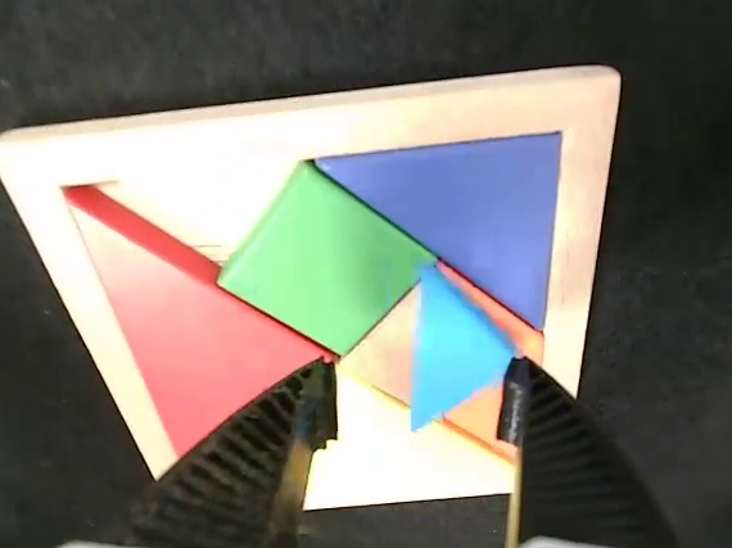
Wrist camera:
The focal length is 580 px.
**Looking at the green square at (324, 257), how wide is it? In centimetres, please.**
about 3.7cm

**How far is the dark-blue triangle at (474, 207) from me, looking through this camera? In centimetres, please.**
about 12.8cm

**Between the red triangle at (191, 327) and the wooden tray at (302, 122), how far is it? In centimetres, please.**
about 5.9cm

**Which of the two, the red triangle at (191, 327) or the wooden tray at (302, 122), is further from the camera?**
the red triangle

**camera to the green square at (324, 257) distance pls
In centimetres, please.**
about 13.3cm

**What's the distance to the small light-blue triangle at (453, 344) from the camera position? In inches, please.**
about 5.5in

